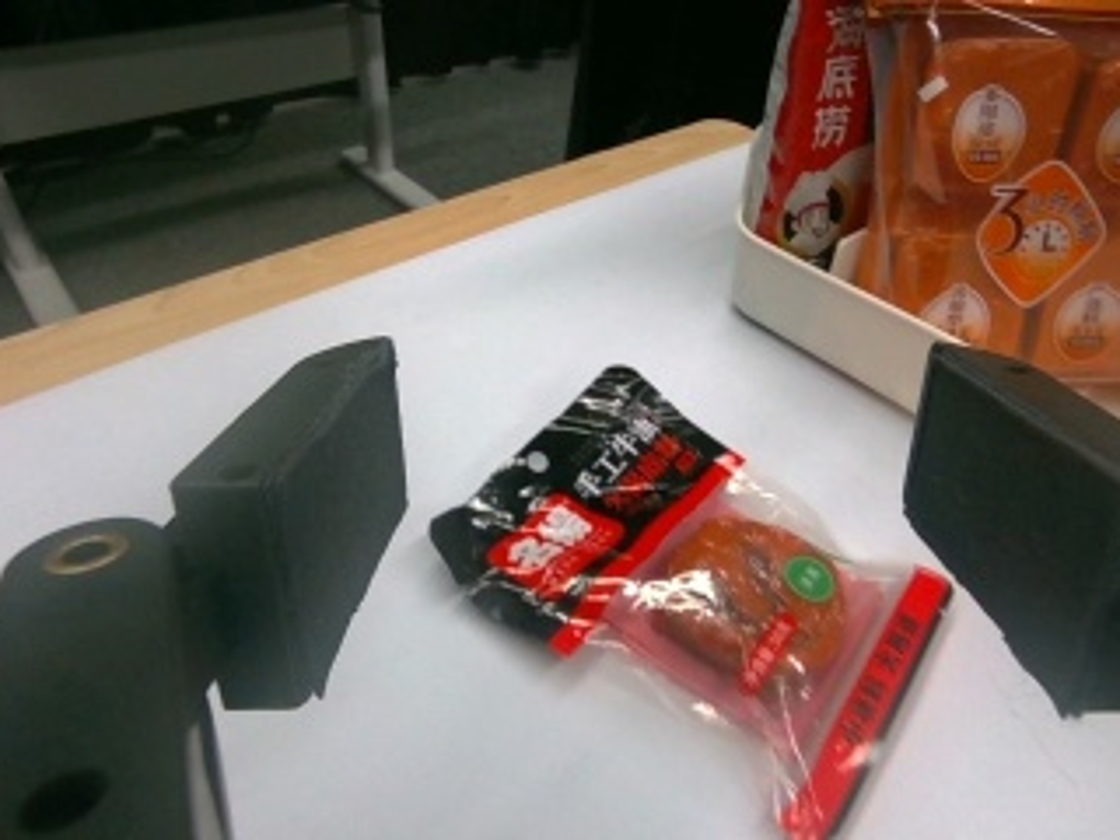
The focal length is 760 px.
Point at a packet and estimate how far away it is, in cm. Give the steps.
Location: (621, 544)
Endpoints: (519, 451), (888, 723)
Size in the image = √((888 − 519)² + (723 − 451)²) = 458 px
Physical size ≈ 15.5 cm
Depth = focal length × physical size / size in the image = 760 × 15.5 / 458 = 25.7 cm
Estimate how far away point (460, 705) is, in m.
0.229
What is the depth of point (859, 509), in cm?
30.5
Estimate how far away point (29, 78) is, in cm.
129.1
